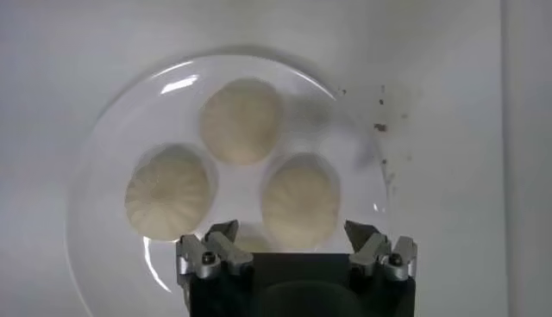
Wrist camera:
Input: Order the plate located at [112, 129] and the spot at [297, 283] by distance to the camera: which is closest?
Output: Depth-wise, of the plate located at [112, 129] and the spot at [297, 283], the nearer is the spot at [297, 283].
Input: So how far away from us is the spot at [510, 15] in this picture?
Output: Seen from the camera, the spot at [510, 15] lies at a depth of 30.6 centimeters.
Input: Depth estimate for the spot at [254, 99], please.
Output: From where the picture was taken, the spot at [254, 99] is about 27.0 centimeters away.
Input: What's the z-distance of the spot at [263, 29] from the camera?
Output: Seen from the camera, the spot at [263, 29] lies at a depth of 28.8 centimeters.
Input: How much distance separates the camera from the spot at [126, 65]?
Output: The image puts the spot at [126, 65] at a depth of 27.8 centimeters.
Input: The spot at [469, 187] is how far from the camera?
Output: The depth of the spot at [469, 187] is 30.1 centimeters.
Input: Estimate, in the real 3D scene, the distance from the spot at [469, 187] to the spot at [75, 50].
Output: The 3D distance between the spot at [469, 187] and the spot at [75, 50] comes to 42.9 centimeters.
